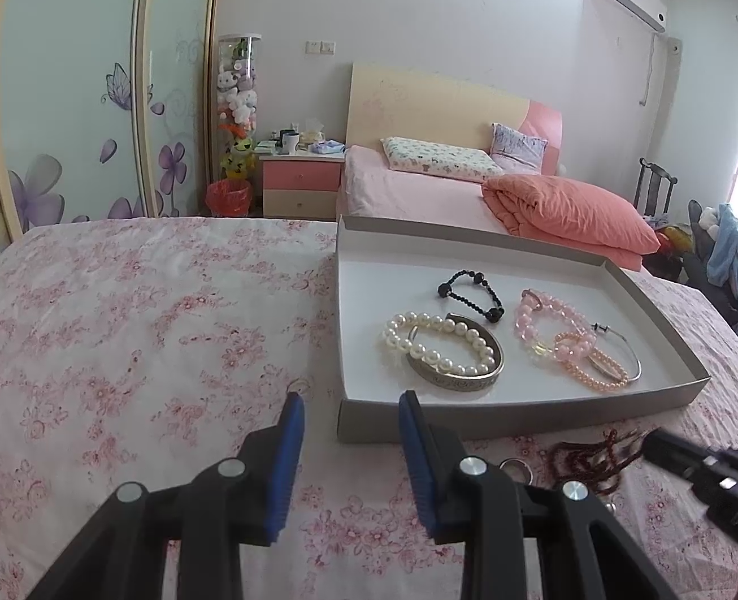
Question: How far does the spot at <318, 570> lie from the point of view of this shot (centimetres)? Digits only.
Answer: 10.9

Question: How far does the spot at <312, 483> lie from the point of view of this shot (centimetres)? Digits only.
Answer: 14.2

Question: How far does the spot at <207, 102> lie from the point of view of this shot (centimetres)? Digits only.
Answer: 170.8

Question: How far does the spot at <638, 350> lie from the point of view of this shot (centimetres)? Digits only.
Answer: 25.9

Question: How far does the spot at <469, 180> lie from the point of view of this shot (centimetres)? Digits only.
Answer: 172.2

Question: How far does the spot at <118, 299> lie from the point of view of this shot (centimetres)? Digits only.
Answer: 22.5

Question: Depth reading at the spot at <365, 188> (centimetres)? Digits only.
Answer: 141.9

Question: Report the point-to-point distance between the spot at <638, 350> and the spot at <312, 483>. Answer in centimetres. Digits only.
Answer: 31.2

